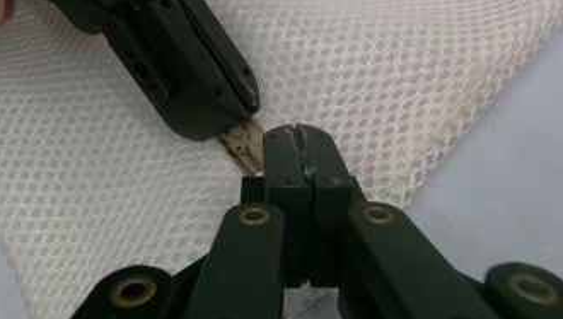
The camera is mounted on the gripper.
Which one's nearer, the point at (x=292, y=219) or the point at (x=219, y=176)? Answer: The point at (x=292, y=219)
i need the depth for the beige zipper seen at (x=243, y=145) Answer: 10.6 cm
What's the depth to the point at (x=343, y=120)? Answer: 10.7 cm
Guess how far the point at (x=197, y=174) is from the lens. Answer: 10.1 cm
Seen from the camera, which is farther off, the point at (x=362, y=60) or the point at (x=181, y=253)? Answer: The point at (x=362, y=60)
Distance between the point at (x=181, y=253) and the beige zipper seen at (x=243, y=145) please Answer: 3.4 cm
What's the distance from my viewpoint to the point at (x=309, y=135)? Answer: 9.8 cm
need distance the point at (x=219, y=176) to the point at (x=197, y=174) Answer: 0.6 cm
